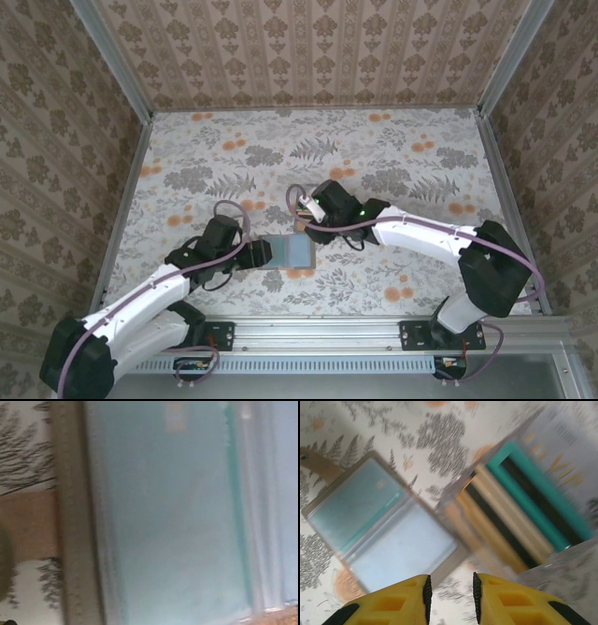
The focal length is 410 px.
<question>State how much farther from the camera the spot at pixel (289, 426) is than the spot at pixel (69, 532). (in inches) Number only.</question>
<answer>1.2</answer>
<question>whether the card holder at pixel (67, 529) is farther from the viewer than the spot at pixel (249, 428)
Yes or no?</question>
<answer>No.</answer>
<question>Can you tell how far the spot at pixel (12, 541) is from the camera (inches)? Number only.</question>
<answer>5.2</answer>
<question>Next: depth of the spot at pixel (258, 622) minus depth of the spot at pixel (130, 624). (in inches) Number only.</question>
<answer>1.3</answer>
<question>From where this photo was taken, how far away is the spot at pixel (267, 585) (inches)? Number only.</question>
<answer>6.5</answer>
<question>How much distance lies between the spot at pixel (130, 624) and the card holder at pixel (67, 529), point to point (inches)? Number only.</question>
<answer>1.5</answer>
